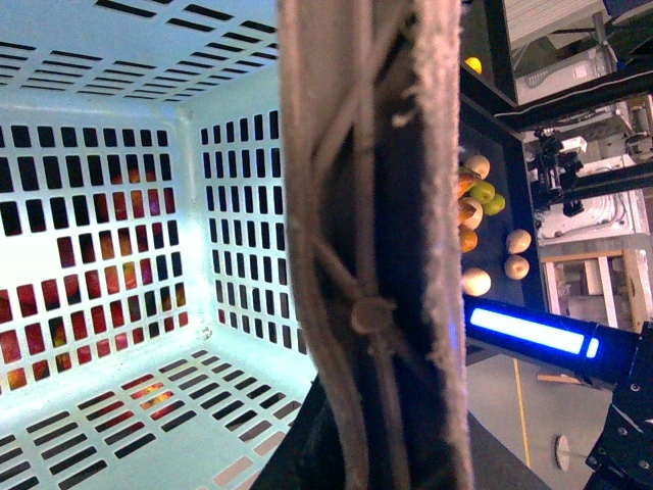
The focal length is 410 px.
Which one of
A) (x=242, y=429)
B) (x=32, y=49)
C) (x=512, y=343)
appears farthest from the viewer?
(x=512, y=343)

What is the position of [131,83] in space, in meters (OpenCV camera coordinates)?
(-0.124, -0.106, 0.258)

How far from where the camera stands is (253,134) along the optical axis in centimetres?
27.7

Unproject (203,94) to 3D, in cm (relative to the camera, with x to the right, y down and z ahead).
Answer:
(-9.0, -11.4, 29.7)

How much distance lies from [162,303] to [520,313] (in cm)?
32.4

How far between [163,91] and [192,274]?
0.15m

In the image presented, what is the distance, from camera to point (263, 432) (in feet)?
0.86

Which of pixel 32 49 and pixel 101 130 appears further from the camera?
pixel 101 130

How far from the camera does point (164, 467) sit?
23.9 centimetres

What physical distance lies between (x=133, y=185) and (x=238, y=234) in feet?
0.28

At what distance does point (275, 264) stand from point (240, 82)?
13.0 cm

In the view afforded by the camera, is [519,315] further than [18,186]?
Yes

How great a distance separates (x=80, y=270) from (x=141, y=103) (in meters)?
0.13

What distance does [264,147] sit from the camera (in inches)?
11.05

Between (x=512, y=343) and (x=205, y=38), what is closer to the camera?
(x=205, y=38)

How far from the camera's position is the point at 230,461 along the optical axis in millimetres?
240

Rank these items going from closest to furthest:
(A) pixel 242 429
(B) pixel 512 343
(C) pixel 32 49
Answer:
(C) pixel 32 49 < (A) pixel 242 429 < (B) pixel 512 343

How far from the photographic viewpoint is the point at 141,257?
0.32 m

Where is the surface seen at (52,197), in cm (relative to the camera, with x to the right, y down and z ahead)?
(-18.4, -3.5, 27.1)

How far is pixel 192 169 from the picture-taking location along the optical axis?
0.34 meters

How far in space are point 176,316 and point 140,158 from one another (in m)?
0.13

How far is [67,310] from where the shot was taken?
0.29 m

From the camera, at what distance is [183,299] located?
0.35 meters
